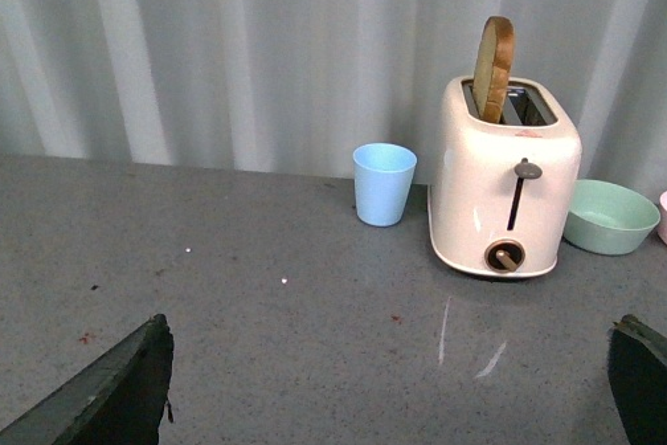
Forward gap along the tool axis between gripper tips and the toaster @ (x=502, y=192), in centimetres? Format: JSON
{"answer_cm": 37.4}
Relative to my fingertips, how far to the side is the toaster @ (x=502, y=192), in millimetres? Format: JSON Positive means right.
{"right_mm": 146}
